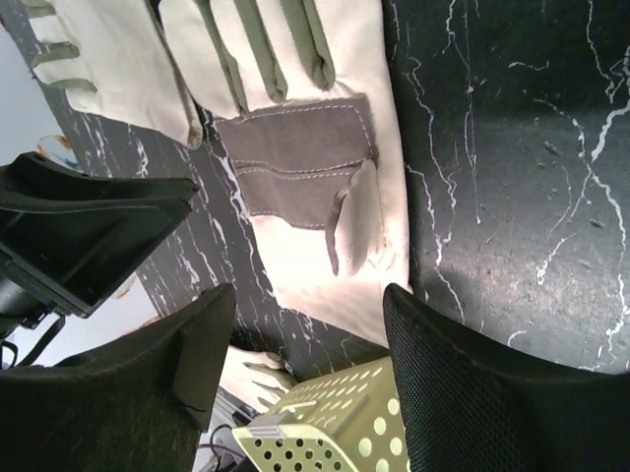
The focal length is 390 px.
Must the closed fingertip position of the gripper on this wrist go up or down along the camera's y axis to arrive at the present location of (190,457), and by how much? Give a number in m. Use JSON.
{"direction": "down", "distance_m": 0.037}

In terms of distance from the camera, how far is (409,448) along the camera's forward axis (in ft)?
0.376

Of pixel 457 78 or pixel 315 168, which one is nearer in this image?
pixel 457 78

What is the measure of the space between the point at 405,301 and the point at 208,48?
19.1cm

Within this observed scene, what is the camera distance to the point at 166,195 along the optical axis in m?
0.284

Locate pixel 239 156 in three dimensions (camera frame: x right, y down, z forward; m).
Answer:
(-0.052, -0.057, 0.263)

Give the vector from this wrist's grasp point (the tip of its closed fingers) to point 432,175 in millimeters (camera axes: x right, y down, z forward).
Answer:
(58, -51, 36)

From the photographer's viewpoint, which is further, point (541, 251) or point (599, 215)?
point (541, 251)

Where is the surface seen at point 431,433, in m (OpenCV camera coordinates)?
(0.028, 0.047, 0.093)

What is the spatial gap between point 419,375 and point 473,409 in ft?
0.114

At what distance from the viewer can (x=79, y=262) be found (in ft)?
0.717

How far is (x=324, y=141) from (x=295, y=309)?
0.534 feet

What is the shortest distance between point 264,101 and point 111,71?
19.9 centimetres

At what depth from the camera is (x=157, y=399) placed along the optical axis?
7.8 cm

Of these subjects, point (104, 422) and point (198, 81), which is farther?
point (198, 81)

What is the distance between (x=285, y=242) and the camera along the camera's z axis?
279 mm

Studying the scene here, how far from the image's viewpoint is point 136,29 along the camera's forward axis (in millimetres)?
267

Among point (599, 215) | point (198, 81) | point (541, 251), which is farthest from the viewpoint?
point (198, 81)

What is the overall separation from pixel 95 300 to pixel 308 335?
18.2 centimetres

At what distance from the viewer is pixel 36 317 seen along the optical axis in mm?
255

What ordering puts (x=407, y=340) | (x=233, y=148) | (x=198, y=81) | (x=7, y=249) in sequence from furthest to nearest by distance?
(x=233, y=148) → (x=198, y=81) → (x=7, y=249) → (x=407, y=340)

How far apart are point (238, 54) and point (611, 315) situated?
0.723ft

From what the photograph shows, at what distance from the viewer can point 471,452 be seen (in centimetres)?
7.1

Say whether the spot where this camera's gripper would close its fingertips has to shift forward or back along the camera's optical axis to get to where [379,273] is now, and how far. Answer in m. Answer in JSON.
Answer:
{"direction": "forward", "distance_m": 0.077}

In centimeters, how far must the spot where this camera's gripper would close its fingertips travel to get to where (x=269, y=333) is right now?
27.1

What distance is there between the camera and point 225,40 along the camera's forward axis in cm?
21.2

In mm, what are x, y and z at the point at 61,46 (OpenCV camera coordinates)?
(-248, -189, 372)
